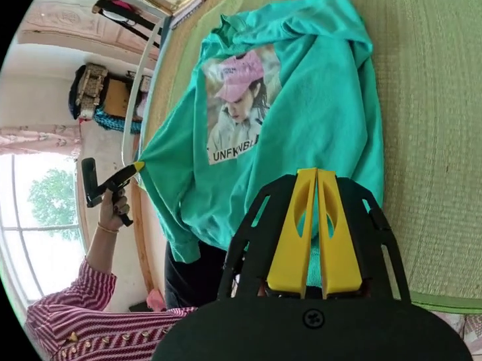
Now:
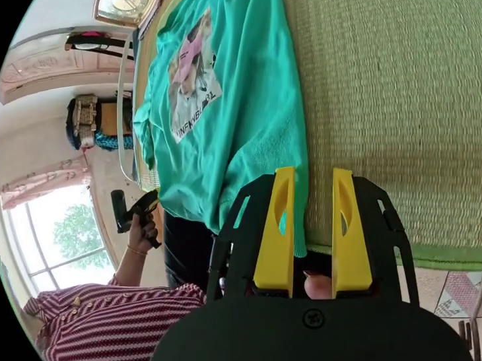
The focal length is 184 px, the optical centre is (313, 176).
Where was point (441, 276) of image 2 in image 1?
hidden
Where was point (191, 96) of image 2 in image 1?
[242, 122]
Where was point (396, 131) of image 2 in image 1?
[449, 220]
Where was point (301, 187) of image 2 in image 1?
hidden
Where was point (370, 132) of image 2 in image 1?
[431, 218]
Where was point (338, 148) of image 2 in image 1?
[404, 224]
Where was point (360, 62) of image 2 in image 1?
[436, 161]
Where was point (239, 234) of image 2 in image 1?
on the gripper
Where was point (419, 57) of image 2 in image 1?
[476, 169]
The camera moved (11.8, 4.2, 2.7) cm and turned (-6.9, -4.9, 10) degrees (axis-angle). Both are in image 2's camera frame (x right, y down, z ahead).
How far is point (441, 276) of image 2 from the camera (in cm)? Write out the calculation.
In image 1: hidden, so can't triangulate
Estimated depth ≈ 60.3 cm
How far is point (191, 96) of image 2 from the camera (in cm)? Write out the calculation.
In image 1: (242, 122)
Lens distortion: too large to triangulate
Estimated depth ≈ 30.4 cm
